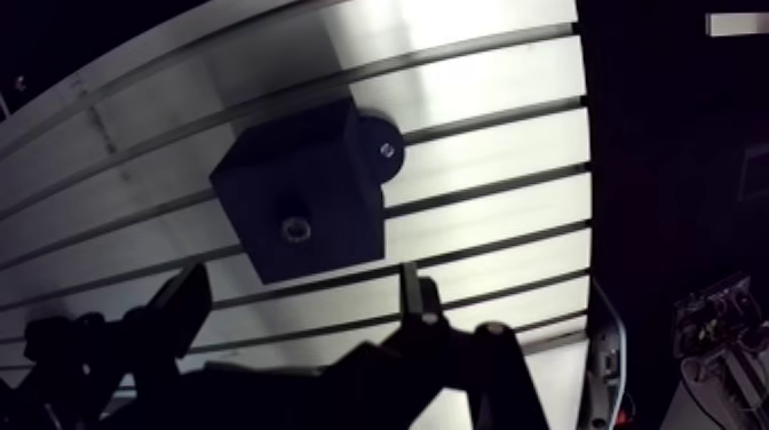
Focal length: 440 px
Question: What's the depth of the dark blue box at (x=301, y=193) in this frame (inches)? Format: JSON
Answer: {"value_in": 8.6}

